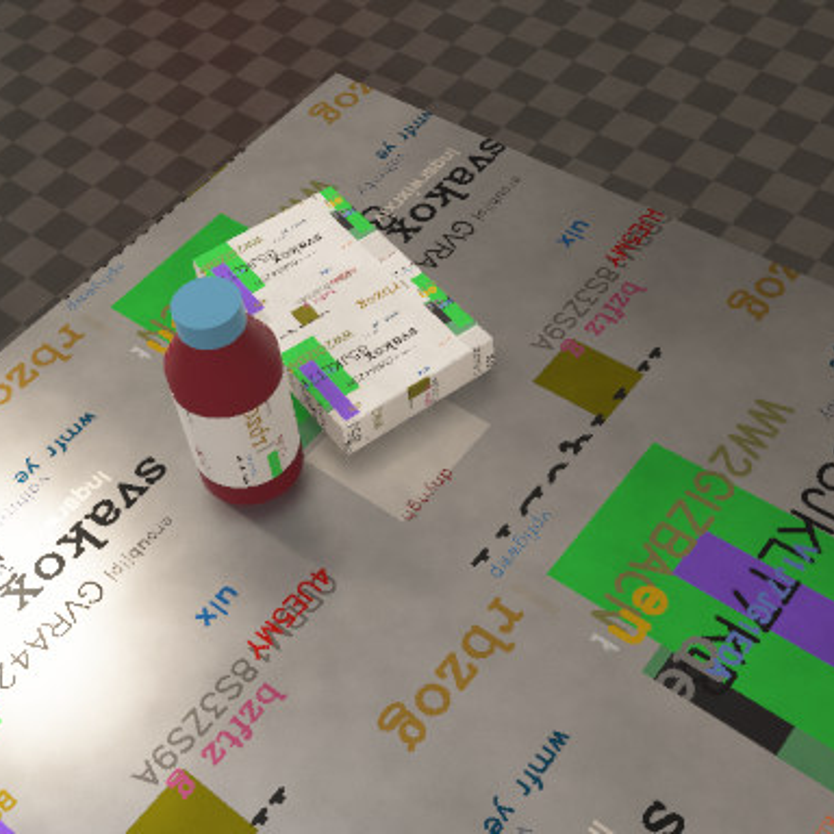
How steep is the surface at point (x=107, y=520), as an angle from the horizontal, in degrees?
0
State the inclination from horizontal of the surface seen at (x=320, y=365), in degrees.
0
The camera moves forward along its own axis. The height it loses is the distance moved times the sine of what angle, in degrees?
52
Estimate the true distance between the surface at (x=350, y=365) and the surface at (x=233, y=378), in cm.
10
